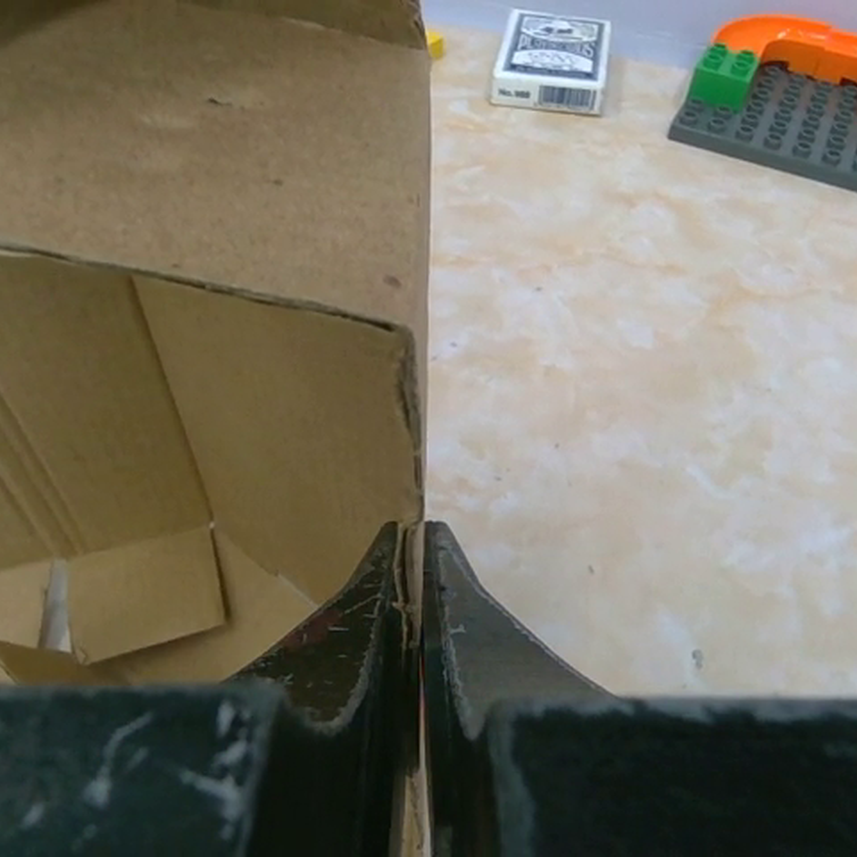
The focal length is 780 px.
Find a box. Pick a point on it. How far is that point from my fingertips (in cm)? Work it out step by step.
Where the fingertips would meet: pixel (419, 540), depth ≈ 14.9 cm
Box: pixel (552, 54), depth ≈ 46.3 cm
Forward = object depth − fingertip depth = 46.3 − 14.9 = 31.4 cm
Right of the fingertips ≈ 7.2 cm
Down from the fingertips ≈ -24.9 cm
Distance = √(forward² + right² + down²) = √(31.4² + 7.2² + (-24.9)²) = 40.7 cm
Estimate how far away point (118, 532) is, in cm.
24.4
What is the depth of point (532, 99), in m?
0.454
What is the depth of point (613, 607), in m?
0.259
